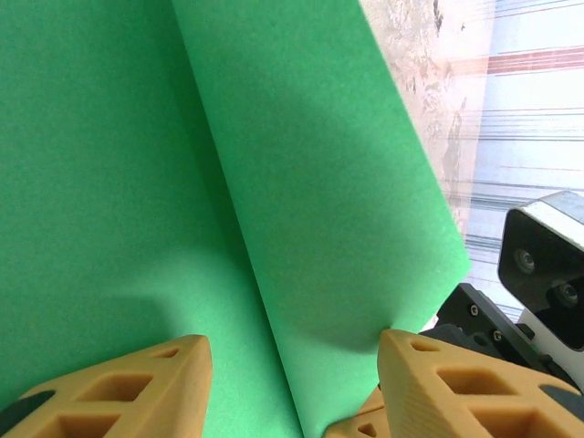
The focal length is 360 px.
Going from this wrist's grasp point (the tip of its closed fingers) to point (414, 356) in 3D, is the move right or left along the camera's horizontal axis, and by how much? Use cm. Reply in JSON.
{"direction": "right", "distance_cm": 2.6}

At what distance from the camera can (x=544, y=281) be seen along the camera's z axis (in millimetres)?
130

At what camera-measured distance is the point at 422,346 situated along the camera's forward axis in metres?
0.081

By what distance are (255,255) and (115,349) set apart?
0.133 feet

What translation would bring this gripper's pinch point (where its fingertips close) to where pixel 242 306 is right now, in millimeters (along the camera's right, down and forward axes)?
(-16, -5, 24)

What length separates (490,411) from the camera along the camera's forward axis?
0.058 metres

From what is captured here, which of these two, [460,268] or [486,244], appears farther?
[486,244]

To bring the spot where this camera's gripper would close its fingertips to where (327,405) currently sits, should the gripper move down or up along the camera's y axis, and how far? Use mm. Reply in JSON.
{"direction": "down", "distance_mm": 30}

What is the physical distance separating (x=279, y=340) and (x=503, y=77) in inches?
24.14

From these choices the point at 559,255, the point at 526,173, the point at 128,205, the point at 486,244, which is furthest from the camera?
the point at 486,244

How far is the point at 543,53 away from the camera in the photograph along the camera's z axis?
0.521 m

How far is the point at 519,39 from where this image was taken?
53.3cm

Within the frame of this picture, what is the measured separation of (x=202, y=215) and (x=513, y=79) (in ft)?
2.030

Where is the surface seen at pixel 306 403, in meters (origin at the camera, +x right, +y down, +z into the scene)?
(0.006, 0.065, 0.122)

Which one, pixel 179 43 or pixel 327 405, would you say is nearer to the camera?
pixel 179 43

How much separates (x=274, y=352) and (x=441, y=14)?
28.6cm

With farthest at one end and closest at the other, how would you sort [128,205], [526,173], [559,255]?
[526,173], [559,255], [128,205]

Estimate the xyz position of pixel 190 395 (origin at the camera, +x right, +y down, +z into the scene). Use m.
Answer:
(-0.022, 0.040, 0.078)

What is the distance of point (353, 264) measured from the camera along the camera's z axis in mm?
87

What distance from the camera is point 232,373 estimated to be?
11.9 centimetres

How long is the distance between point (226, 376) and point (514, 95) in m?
0.619

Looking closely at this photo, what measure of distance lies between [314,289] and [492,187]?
597mm

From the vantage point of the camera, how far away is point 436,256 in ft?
0.276

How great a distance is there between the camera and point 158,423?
6.1 cm

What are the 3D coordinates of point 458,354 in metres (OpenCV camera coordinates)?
(0.036, 0.029, 0.075)

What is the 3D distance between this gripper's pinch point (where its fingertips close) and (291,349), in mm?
16
